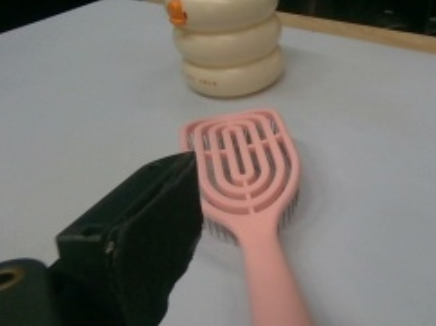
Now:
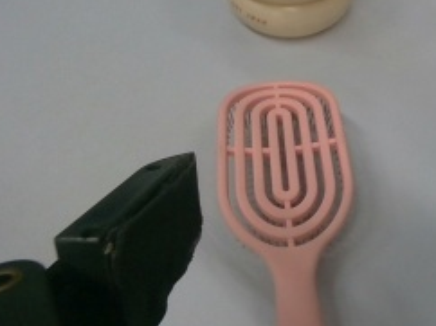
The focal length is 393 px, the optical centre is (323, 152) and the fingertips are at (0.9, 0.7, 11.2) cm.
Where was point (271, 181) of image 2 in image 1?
[229, 169]
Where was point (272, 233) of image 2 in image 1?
[235, 204]
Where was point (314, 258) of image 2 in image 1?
[273, 220]
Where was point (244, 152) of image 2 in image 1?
[204, 154]
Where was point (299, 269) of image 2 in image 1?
[262, 231]
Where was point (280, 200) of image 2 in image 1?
[238, 181]
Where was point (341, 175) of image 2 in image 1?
[289, 159]
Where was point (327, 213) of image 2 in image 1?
[279, 185]
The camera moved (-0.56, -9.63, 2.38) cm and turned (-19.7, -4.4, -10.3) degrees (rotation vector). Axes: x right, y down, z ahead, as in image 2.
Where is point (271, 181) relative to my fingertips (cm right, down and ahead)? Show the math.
Match in image 1: (229, 169)
Lens distortion: small
With the camera's turn undone = (229, 169) rotated by (19.7, 4.4, 10.3) degrees = (267, 16)
Parallax in y = 16 - 181 = -165 px
Pixels from centre = 16 - 152 = -136 px
Depth = (focal length × move down - pixels from centre × move ahead) / parallax = (393 × (-9.63) - (-136) × 2.38) / (-165) = (-3784.59 - (-323.68)) / (-165) = -3460.91 / (-165) = 21.0 cm
Right of the camera = (x - centre x) × depth / focal length = (271 - 323) × 21.0 / 393 = -2.8 cm
Down from the camera = (y - centre y) × depth / focal length = (181 - 152) × 21.0 / 393 = 1.5 cm
From the fingertips = (right, down, depth) - fingertips = (-2.8, 1.5, 21.0) - (0.9, 0.7, 11.2) = (-3.7, 0.8, 9.8) cm
Is that point where the fingertips would close? no
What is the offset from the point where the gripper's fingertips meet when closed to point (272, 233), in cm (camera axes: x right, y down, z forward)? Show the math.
Match in image 1: (235, 204)
Lens distortion: small
With the camera's turn undone = (235, 204) rotated by (19.7, 4.4, 10.3) degrees = (269, 54)
Parallax in y = 54 - 233 = -179 px
Pixels from centre = 54 - 152 = -98 px
Depth = (focal length × move down - pixels from centre × move ahead) / parallax = (393 × (-9.63) - (-98) × 2.38) / (-179) = (-3784.59 - (-233.24)) / (-179) = -3551.35 / (-179) = 19.8 cm
Right of the camera = (x - centre x) × depth / focal length = (272 - 323) × 19.8 / 393 = -2.6 cm
Down from the camera = (y - centre y) × depth / focal length = (233 - 152) × 19.8 / 393 = 4.1 cm
From the fingertips = (right, down, depth) - fingertips = (-2.6, 4.1, 19.8) - (0.9, 0.7, 11.2) = (-3.5, 3.4, 8.6) cm
Is that point where the fingertips would close? no
